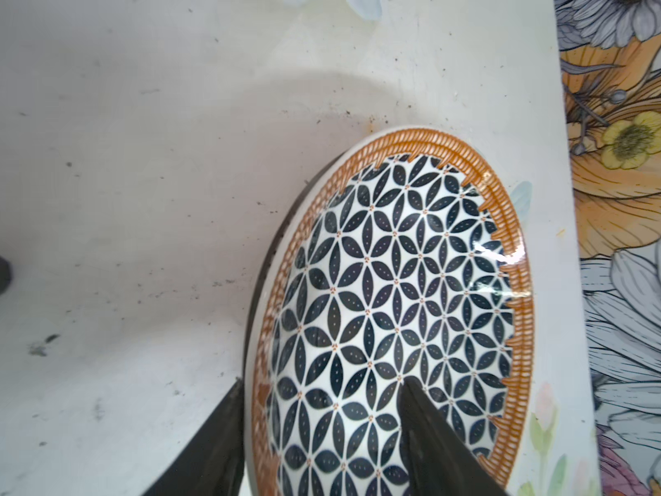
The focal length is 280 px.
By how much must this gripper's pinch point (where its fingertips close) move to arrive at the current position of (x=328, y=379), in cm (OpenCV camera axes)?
(0.0, 1.6, 5.0)

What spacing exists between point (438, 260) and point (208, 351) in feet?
0.478

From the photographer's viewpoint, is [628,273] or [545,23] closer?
[545,23]

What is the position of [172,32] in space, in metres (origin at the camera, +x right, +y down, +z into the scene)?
(-0.073, -0.093, 0.125)

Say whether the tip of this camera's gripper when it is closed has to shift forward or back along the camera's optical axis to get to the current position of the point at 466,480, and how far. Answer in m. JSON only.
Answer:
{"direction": "back", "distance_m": 0.037}

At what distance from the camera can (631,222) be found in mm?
352

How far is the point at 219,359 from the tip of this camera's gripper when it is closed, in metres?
0.065

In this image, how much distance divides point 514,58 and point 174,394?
1.278 feet

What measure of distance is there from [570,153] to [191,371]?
50.9 cm

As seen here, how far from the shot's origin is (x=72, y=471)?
10.8 centimetres

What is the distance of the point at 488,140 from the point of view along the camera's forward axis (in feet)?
0.835

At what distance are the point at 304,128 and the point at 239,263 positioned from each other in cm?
8.1

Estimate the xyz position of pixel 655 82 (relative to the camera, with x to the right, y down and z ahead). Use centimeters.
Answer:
(37.5, -17.8, 31.9)

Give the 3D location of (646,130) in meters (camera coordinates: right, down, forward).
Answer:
(0.376, -0.130, 0.330)

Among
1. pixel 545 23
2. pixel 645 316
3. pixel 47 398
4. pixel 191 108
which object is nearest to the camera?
pixel 47 398

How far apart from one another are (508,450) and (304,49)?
259mm

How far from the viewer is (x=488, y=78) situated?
259 millimetres

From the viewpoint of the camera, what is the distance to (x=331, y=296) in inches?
5.91

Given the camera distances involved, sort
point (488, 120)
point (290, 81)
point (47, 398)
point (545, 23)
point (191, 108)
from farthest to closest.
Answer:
point (545, 23)
point (488, 120)
point (290, 81)
point (191, 108)
point (47, 398)

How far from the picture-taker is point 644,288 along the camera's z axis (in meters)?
0.351

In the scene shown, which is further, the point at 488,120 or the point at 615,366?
the point at 615,366

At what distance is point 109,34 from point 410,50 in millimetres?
189

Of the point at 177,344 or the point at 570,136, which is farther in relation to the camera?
the point at 570,136

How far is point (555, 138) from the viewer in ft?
1.046

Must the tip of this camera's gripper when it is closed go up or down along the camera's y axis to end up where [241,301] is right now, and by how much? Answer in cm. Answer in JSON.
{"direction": "up", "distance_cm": 2.3}

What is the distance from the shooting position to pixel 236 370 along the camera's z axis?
13.9cm

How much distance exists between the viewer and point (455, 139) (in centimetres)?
15.4
